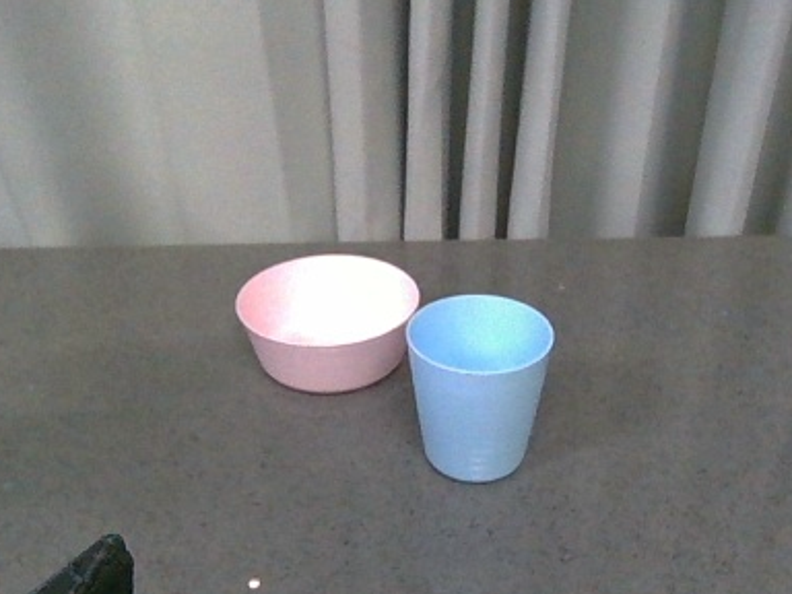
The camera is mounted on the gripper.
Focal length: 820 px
How much left-right adjustment before the fingers are lined up with the blue cup at x=479, y=349 (centimetres)? Just the number. Use signs: + is right. 4
In the approach direction, what's the distance between the fingertips and the blue cup at x=479, y=349 (centimetres)? Just the number. 34
